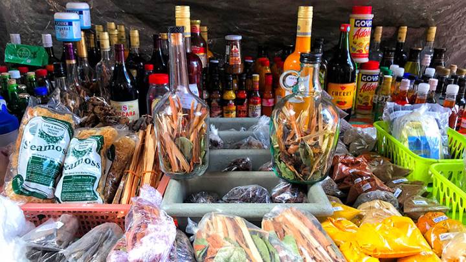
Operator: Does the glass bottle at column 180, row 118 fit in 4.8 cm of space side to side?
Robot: Nope
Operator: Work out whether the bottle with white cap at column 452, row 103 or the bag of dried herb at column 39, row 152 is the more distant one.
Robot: The more distant is the bottle with white cap.
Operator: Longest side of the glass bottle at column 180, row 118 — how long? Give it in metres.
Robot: About 0.289 m.
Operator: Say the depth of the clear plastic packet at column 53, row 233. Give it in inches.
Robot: 29.1 in, roughly.
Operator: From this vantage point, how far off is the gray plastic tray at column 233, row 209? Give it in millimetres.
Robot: Estimated at 784 mm.
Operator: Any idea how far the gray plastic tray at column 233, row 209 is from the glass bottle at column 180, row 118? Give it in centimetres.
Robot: The distance is about 20.4 cm.
